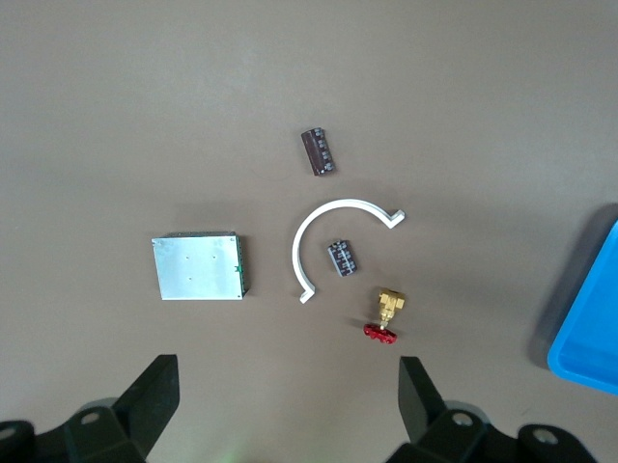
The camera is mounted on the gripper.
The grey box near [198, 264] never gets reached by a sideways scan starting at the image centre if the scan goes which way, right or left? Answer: right
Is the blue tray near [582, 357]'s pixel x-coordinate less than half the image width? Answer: no
